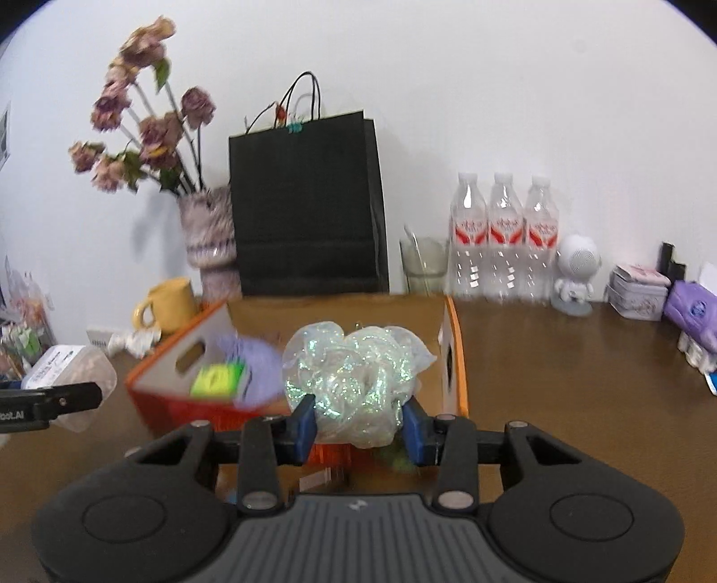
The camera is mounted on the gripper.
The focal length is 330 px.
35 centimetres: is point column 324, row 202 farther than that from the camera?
yes
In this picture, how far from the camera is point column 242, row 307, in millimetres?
Estimated at 479 millimetres.
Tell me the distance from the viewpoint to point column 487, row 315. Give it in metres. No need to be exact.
Around 0.52 metres.
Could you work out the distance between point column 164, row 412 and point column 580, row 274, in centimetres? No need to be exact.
63 centimetres
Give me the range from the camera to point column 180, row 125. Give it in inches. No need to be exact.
Looks like 17 inches.
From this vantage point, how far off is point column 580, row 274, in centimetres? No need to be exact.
About 48 centimetres.
